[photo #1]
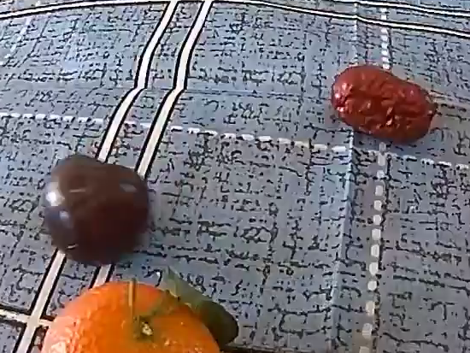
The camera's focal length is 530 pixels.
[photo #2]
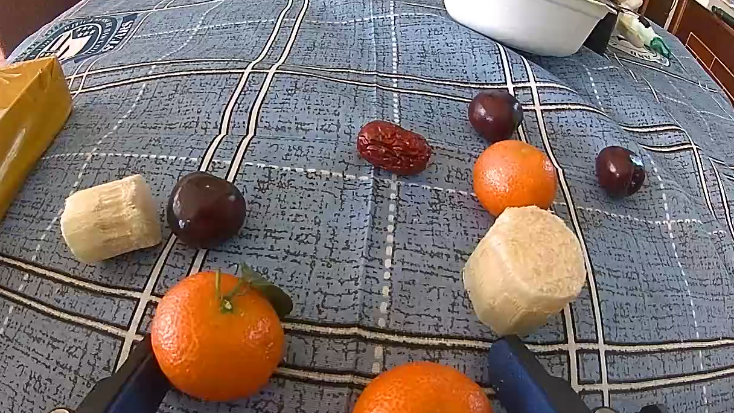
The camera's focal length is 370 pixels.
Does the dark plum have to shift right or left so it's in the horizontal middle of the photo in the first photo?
right
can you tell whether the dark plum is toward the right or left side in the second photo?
right
